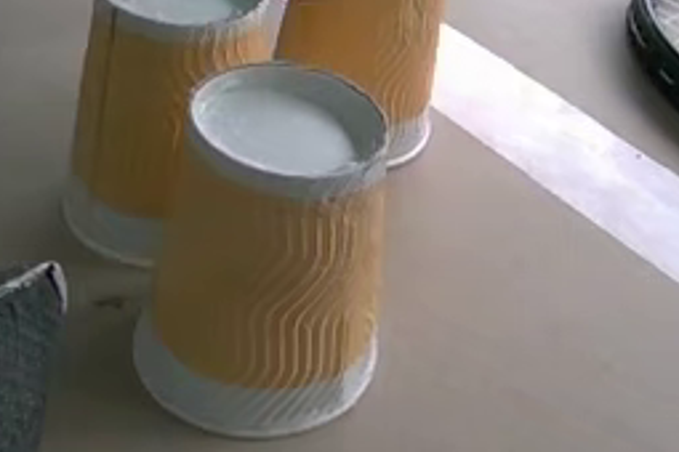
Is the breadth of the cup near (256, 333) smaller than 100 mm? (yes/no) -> yes
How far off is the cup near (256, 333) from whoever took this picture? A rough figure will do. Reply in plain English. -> Looks like 266 mm.
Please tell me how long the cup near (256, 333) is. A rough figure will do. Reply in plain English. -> 99 mm or so.
